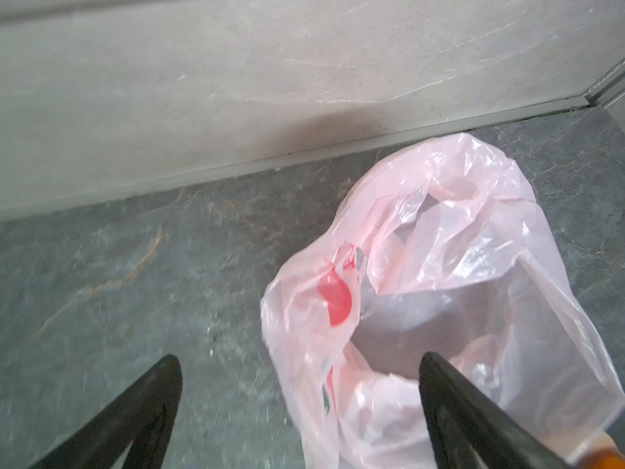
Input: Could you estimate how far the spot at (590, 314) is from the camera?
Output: ~35.9 centimeters.
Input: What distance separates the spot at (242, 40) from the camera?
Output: ~24.9 centimeters.
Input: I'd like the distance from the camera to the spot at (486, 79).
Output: ~39.2 centimeters.
